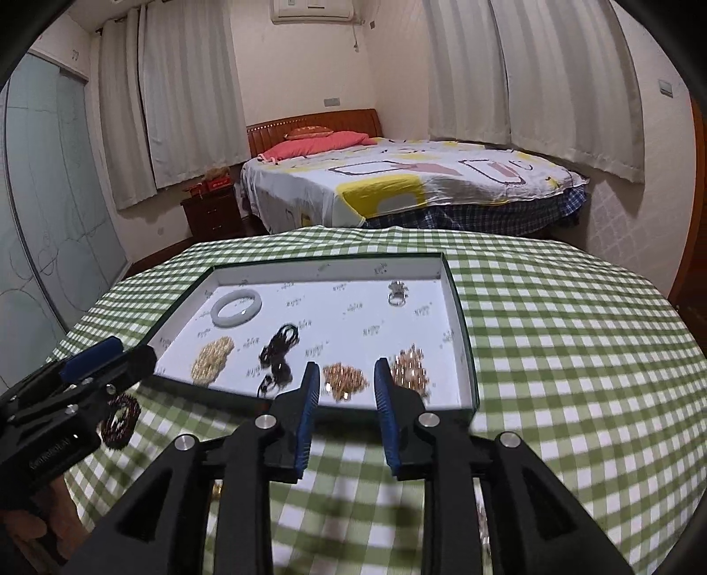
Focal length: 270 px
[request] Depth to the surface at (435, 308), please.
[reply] Around 27.9 cm
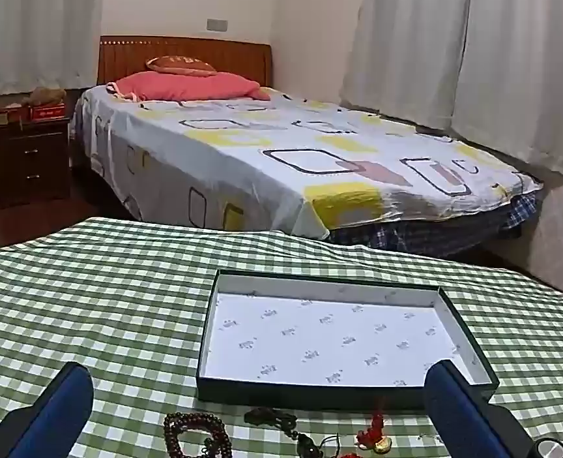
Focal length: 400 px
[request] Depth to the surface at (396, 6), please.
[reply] Around 200.8 cm
